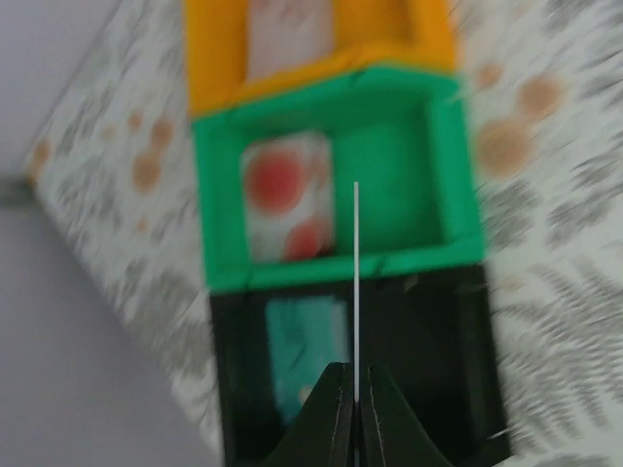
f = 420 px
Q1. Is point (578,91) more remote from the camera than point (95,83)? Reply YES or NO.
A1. NO.

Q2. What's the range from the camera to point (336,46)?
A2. 33.3 centimetres.

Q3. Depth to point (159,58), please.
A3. 42.2 centimetres.

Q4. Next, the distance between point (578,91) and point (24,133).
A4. 54.5 centimetres.

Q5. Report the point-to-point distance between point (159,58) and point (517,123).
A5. 33.7 centimetres.

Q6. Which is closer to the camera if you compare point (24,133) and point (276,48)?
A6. Point (276,48).

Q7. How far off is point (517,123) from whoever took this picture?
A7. 27.5 centimetres.

